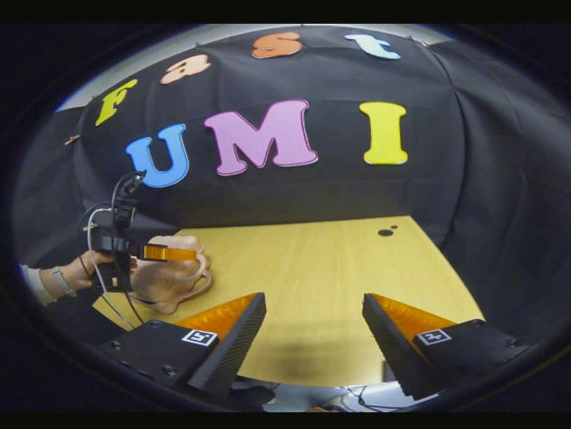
depth to the pink suitcase near x=172, y=284 (centimeters)	41.2
the table near x=320, y=269 distance from lens (centimeters)	50.6
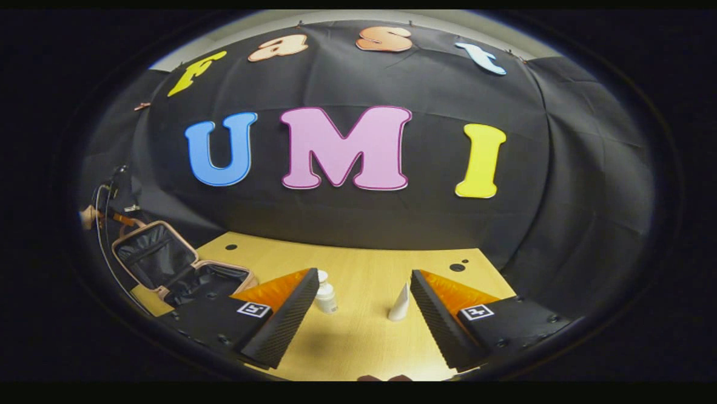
depth to the spot at x=467, y=163 (centimeters)	48.9
the white pump bottle near x=325, y=293 distance from lens (centimeters)	32.4
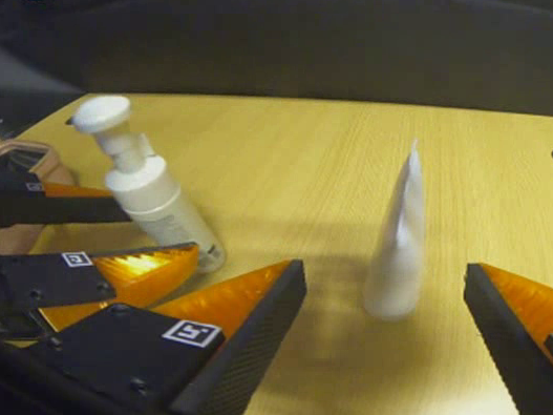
depth to the spot at x=232, y=266 (centimeters)	25.7
the spot at x=417, y=368 distance from lens (centimeters)	16.3
